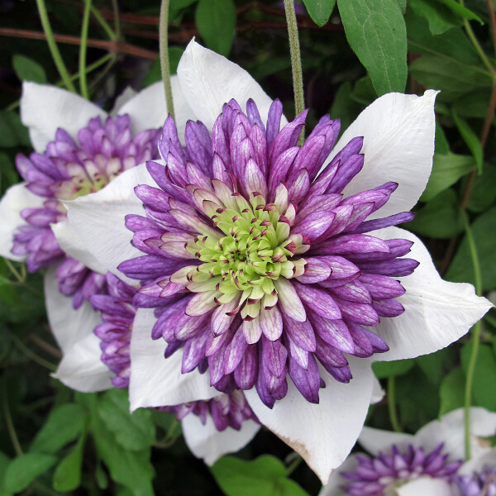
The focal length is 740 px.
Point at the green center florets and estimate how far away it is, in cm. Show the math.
Position in the image: (245, 255)
Endpoints: (220, 302), (271, 203)
Size in the image = sqrt((271 - 220)^2 + (302 - 203)^2) = 111 px
Physical size ≈ 2.2 cm
Distance = focal length * physical size / size in the image = 740 * 2.2 / 111 = 14.7 cm
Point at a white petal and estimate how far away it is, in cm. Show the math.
Position in the image: (426, 307)
Endpoints: (422, 242), (426, 353)
Size in the image = sqrt((426 - 422)^2 + (353 - 242)^2) = 111 px
Physical size ≈ 2.2 cm
Distance = focal length * physical size / size in the image = 740 * 2.2 / 111 = 14.7 cm
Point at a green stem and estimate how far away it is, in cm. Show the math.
Position in the image: (475, 334)
Endpoints: (465, 212), (468, 458)
Size in the image = sqrt((468 - 465)^2 + (458 - 212)^2) = 246 px
Physical size ≈ 6.6 cm
Distance = focal length * physical size / size in the image = 740 * 6.6 / 246 = 19.9 cm
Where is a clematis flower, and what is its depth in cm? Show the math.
Position in the image: (275, 260)
Endpoints: (166, 121), (371, 393)
Size in the image = sqrt((371 - 166)^2 + (393 - 121)^2) = 341 px
Physical size ≈ 6.8 cm
Distance = focal length * physical size / size in the image = 740 * 6.8 / 341 = 14.8 cm
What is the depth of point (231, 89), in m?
0.159
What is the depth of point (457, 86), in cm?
18.8
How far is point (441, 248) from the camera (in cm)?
22.6
